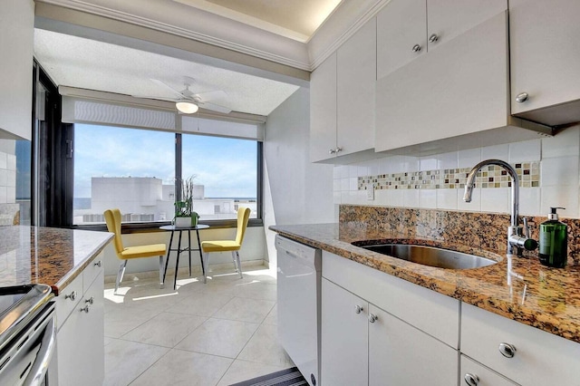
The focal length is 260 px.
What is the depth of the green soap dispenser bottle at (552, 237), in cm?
82.3
